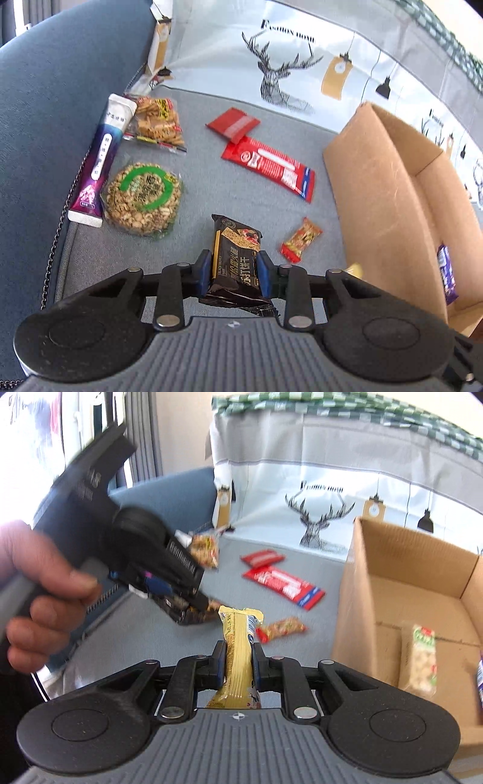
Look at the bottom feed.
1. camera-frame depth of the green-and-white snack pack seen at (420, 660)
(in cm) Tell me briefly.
Close to 16.8 centimetres.
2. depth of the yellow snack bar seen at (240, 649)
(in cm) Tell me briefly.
Close to 12.4 centimetres.
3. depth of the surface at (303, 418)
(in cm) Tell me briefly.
Close to 47.2 centimetres.
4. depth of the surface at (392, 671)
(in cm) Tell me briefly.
Close to 20.7 centimetres.
